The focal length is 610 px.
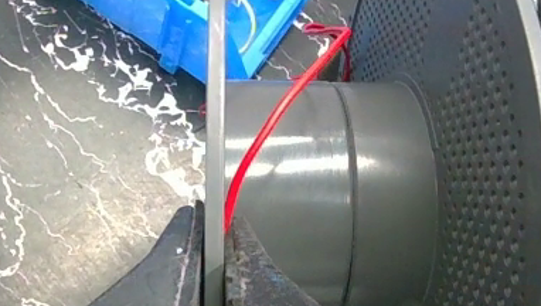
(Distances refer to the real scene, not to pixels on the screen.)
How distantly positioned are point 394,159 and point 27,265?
364 millimetres

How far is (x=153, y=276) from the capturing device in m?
0.095

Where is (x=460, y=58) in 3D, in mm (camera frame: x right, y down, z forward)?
(48, -24, 158)

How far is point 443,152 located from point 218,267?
0.083m

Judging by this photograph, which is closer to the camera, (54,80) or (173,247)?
(173,247)

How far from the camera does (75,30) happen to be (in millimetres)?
525

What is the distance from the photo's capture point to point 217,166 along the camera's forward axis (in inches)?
4.55

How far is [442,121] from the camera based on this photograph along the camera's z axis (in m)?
0.168

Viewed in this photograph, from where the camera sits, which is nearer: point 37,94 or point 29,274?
point 29,274

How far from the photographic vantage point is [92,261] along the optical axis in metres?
0.466

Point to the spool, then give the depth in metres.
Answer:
(342, 187), 0.173 metres

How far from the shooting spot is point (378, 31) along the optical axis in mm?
218

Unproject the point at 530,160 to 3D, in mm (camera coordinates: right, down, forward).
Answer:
(51, 1, 125)

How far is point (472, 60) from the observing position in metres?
0.151

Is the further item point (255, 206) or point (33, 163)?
point (33, 163)

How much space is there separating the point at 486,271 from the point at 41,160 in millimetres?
413

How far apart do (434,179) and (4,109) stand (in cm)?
41.1

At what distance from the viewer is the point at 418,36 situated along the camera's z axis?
18.5 cm
